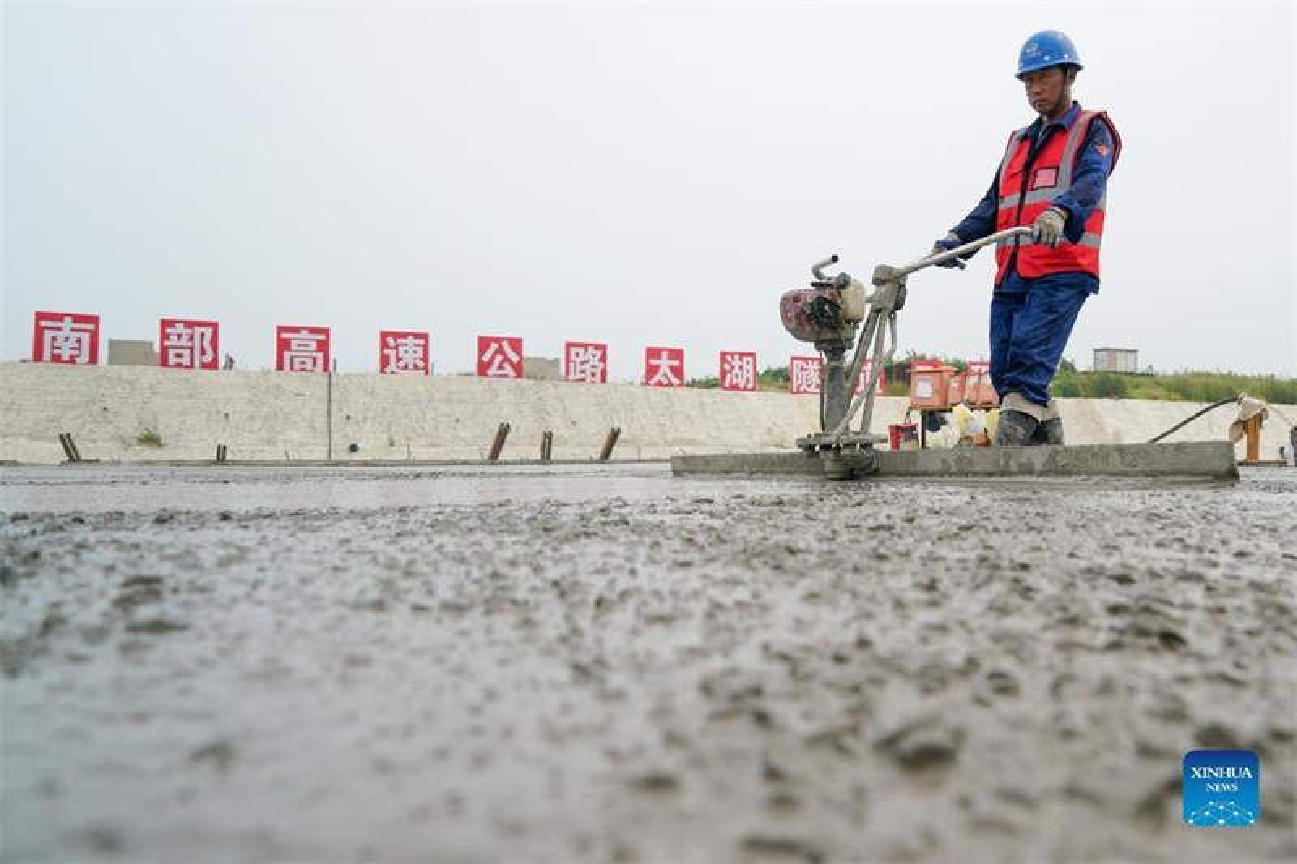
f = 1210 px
Q: distance from camera to the orange reflective safety vest at <1041, 195> in m? Tell me briefly.
A: Its depth is about 4.95 meters.
Q: distance from camera to pixel <1007, 462> in m? Tell me briefly.
A: Its depth is about 4.72 meters.
Q: distance from camera to the blue long-sleeve shirt at <1067, 200> in m? Tell me briefly.
A: Its depth is about 4.63 meters.
Q: distance from camera to pixel <1053, 269> in m? Tell me briefly.
A: Its depth is about 4.83 meters.
Q: distance from camera to the worker in orange vest at <1056, 239> in m? Tell me briefly.
A: Its depth is about 4.57 meters.
